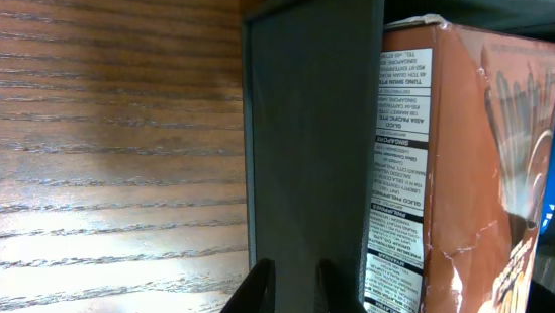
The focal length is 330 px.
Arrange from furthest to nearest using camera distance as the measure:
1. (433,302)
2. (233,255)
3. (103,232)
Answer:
1. (233,255)
2. (103,232)
3. (433,302)

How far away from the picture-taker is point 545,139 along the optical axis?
0.10m

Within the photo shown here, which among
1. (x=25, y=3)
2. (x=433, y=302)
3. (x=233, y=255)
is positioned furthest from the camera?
(x=233, y=255)

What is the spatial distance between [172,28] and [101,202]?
0.07 meters

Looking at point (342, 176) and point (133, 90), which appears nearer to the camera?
point (342, 176)

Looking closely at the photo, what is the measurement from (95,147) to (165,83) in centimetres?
3.5

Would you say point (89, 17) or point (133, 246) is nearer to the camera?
point (89, 17)

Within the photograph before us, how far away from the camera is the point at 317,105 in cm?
9.0

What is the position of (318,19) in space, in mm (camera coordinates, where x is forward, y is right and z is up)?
(86, 11, 36)

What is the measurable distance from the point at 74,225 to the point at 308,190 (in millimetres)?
93

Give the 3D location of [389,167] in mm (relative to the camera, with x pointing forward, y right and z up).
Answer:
(80, 28, -3)

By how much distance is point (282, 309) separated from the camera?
12.6 cm

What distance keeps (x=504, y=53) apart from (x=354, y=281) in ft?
0.23

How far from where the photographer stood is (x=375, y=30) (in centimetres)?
6.9

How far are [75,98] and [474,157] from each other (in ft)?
0.42

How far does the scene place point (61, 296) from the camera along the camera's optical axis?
13.2cm

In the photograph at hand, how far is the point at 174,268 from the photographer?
14.7cm

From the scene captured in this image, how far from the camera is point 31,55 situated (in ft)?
0.36

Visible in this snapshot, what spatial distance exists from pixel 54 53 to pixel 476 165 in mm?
133

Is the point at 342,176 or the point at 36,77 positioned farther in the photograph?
the point at 36,77

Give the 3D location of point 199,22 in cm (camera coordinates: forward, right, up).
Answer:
(12.7, -3.0, 5.1)

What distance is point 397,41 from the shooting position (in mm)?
75

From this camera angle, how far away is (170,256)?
145 mm
